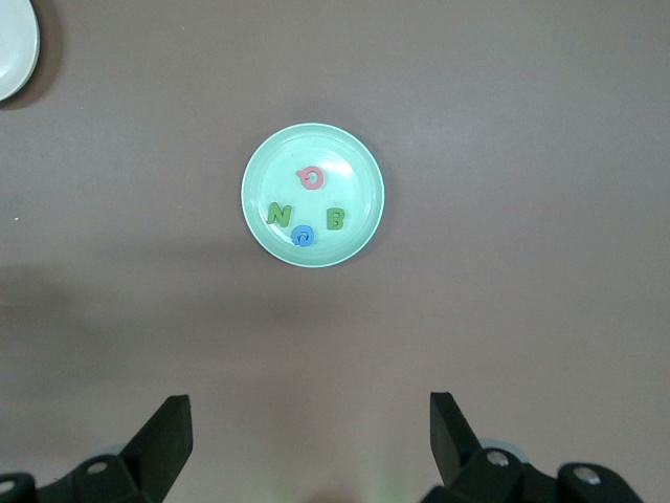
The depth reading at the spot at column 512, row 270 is 59.5 cm.
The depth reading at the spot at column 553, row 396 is 62.7 cm.
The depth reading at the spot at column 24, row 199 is 59.7 cm.
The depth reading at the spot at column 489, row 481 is 9.5 cm.
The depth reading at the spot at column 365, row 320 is 61.5 cm.
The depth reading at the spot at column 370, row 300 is 60.9 cm.
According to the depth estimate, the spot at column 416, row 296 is 60.6 cm from the camera.
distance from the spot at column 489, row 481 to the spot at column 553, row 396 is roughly 63.4 cm
